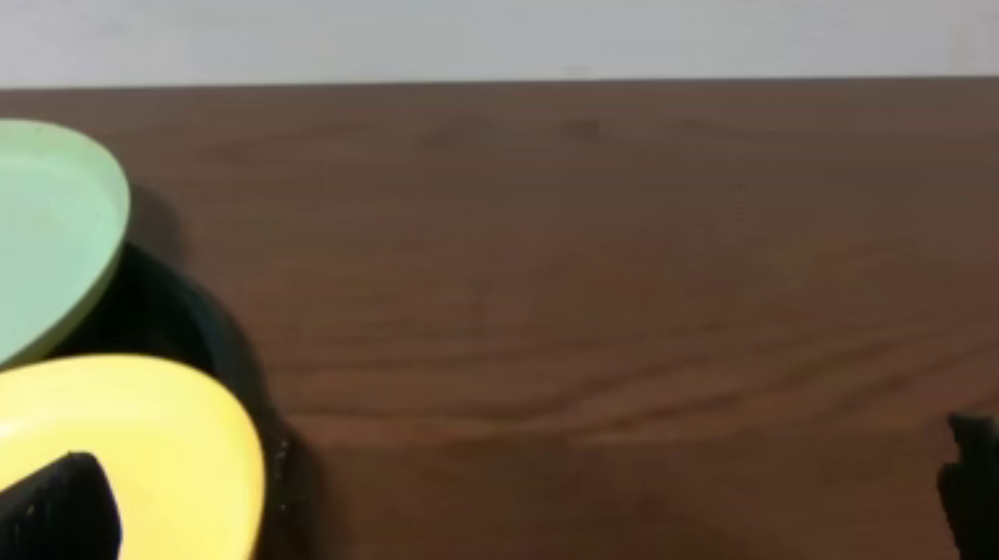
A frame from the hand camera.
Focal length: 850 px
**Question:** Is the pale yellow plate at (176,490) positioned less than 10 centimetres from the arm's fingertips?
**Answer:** no

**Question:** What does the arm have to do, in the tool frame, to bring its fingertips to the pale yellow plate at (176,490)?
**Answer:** left by 11.1 centimetres, down by 13.4 centimetres, forward by 14.3 centimetres

